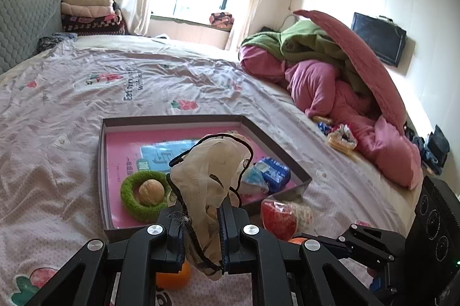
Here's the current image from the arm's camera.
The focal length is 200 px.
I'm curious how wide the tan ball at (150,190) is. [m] 0.030 m
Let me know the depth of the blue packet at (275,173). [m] 0.285 m
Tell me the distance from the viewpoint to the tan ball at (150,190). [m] 0.213 m
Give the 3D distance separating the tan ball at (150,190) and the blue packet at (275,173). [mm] 183 mm
